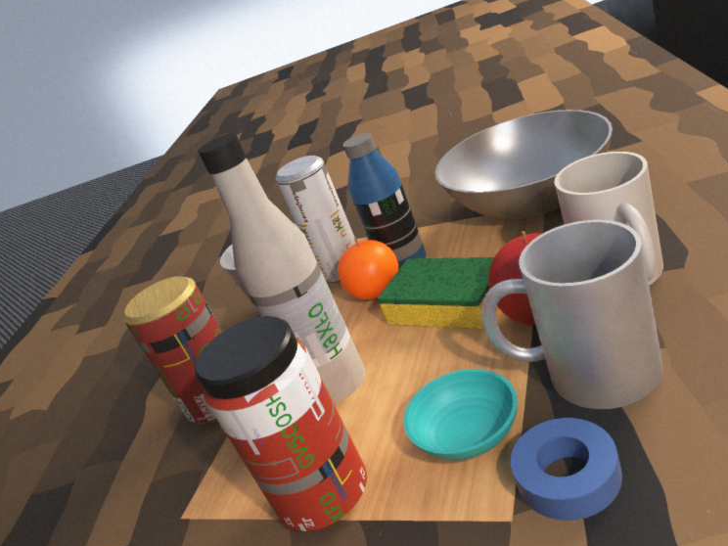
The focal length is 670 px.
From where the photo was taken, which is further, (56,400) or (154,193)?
(154,193)

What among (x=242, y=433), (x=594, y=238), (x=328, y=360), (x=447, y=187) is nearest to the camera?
(x=242, y=433)

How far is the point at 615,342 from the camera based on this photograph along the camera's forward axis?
0.423 meters

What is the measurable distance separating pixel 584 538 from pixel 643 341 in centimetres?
13.2

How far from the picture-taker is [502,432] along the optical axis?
17.13 inches

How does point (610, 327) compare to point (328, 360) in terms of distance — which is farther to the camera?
point (328, 360)

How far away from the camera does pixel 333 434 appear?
1.415ft

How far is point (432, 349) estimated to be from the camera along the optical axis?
1.885ft

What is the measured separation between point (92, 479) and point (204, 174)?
0.794 m

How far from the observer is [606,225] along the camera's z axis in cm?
45.2

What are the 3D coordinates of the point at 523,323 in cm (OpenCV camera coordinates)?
(12.9, 4.1, 53.8)

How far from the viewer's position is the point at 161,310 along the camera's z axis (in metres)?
0.541

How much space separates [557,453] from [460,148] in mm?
440

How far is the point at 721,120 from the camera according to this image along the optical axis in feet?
2.427

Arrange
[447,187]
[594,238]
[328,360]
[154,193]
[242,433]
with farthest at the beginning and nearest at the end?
1. [154,193]
2. [447,187]
3. [328,360]
4. [594,238]
5. [242,433]

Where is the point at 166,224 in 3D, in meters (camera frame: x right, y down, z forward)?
(-0.329, -0.081, 1.115)

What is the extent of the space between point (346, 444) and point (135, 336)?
0.219 meters

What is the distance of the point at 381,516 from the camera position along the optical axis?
1.455 ft

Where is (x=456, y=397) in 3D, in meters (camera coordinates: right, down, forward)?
(0.069, 0.094, 0.500)

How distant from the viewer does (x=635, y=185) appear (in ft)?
1.652

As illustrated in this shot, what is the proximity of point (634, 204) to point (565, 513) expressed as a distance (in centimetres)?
24.5

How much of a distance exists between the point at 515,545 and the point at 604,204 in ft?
0.855

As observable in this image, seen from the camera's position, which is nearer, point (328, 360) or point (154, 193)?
point (328, 360)
